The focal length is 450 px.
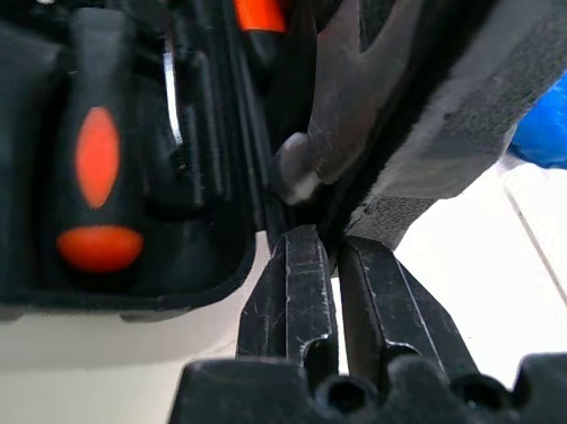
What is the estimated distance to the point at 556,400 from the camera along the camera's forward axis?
0.05 metres

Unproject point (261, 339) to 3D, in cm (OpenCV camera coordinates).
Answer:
(-0.3, 1.9, 6.7)

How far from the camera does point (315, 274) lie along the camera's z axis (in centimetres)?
8.1

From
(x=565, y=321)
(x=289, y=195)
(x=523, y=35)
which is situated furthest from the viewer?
(x=565, y=321)

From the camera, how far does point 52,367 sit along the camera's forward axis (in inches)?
4.83

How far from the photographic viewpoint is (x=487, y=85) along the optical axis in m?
0.07

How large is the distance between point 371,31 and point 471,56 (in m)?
0.02

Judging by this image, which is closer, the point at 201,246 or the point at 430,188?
the point at 430,188

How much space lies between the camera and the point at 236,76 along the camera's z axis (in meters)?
0.17

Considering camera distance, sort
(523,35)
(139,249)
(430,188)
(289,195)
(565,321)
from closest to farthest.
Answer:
(523,35)
(430,188)
(289,195)
(139,249)
(565,321)

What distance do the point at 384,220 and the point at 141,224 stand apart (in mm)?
89

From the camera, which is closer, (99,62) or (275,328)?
(275,328)

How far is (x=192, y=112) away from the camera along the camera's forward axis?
174mm

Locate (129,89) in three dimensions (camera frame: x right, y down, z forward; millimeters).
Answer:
(-54, -43, 159)

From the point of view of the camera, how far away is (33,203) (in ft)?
0.47

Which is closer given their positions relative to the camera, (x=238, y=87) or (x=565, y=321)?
(x=238, y=87)

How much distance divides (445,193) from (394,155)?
0.02m

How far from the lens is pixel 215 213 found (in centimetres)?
17.0

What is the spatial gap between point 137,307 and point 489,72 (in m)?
0.10

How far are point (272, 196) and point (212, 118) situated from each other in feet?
0.17

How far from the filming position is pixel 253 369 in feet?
0.20

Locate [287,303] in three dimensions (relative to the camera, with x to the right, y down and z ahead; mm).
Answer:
(1, 15, 72)
